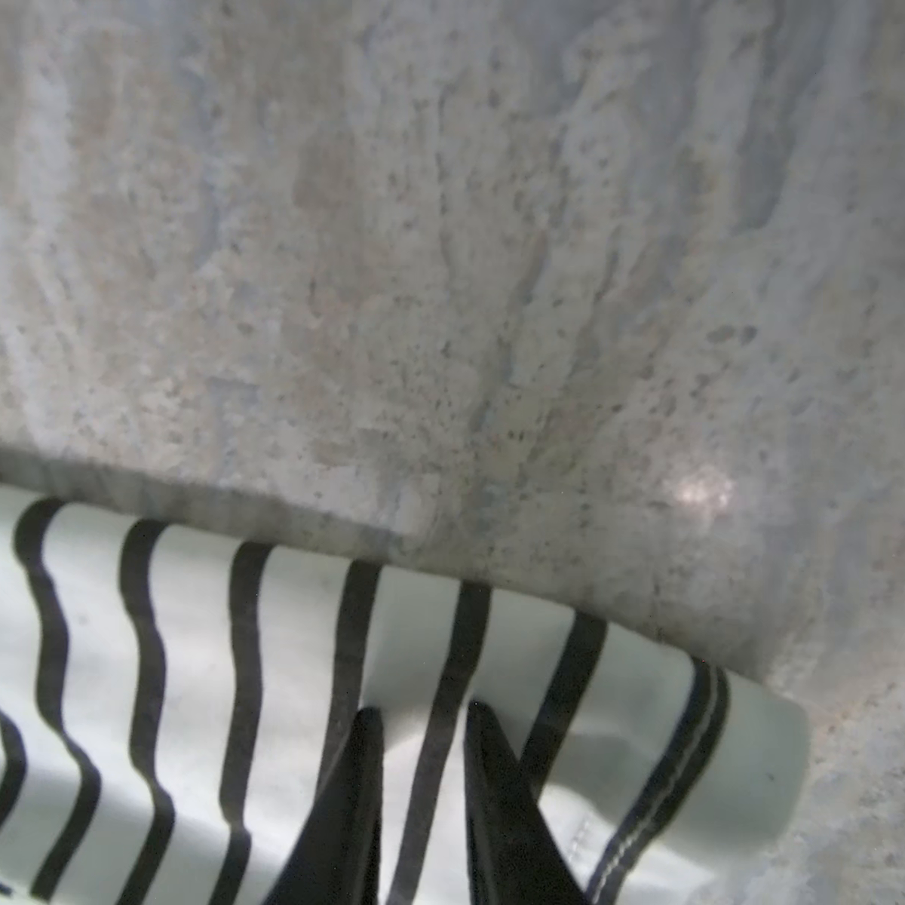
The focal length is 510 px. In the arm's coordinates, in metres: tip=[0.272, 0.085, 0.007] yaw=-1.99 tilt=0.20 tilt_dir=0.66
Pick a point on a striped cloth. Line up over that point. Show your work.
Striped cloth: pixel (5, 692)
Spot straight below the gripper: (412, 735)
Gap right in the picture: about -0.087 m
Gap up in the picture: about -0.004 m
Picture right, in the arm's axes = (cos(yaw), sin(yaw)) = (cos(-1.99), sin(-1.99)) = (-0.407, -0.913)
Picture up, in the arm's axes = (-sin(yaw), cos(yaw)) = (0.913, -0.407)
Move = gap right * picture right + gap up * picture up = -0.087 * (-0.407, -0.913) + (-0.004) * (0.913, -0.407) = (0.032, 0.081) m
Goal = tip + move = (0.272, 0.085) + (0.032, 0.081) = (0.304, 0.166) m
Length of the move = sqrt(0.032^2 + 0.081^2) = 0.087 m
Lined up before the move (within 0.02 m)? 0.087 >= 0.02, so no
